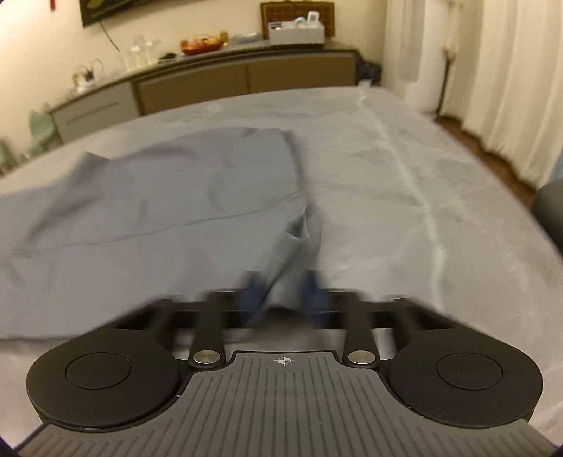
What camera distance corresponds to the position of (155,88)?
1121mm

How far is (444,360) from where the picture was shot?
0.163 feet

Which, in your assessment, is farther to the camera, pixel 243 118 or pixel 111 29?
pixel 111 29

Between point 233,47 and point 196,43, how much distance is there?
8.20 inches

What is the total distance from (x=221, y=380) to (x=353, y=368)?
3.1cm

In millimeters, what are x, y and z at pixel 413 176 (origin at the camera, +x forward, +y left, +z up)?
(289, -154, 53)

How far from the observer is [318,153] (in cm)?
32.8

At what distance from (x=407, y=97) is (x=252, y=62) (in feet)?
3.141

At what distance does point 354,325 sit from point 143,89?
1477mm

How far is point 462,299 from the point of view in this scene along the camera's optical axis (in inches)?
7.01

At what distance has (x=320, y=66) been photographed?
1.210 m

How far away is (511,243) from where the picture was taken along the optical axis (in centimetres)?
21.2

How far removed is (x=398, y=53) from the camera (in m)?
1.238

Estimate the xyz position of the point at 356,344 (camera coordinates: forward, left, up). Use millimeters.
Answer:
(62, -18, -32)

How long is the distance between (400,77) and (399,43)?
0.221 m

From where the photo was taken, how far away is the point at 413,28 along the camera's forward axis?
1048 millimetres

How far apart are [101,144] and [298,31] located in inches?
43.46

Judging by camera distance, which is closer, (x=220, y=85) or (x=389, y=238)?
(x=389, y=238)

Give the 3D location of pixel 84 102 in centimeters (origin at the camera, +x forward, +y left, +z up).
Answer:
(106.2, 116.0, 67.9)

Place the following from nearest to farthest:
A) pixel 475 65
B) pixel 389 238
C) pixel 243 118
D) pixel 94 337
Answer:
pixel 94 337
pixel 389 238
pixel 243 118
pixel 475 65

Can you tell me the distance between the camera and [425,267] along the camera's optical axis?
204 millimetres

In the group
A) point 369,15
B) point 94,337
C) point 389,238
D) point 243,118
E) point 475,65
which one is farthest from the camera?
point 369,15

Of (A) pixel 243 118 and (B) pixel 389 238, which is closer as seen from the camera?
(B) pixel 389 238
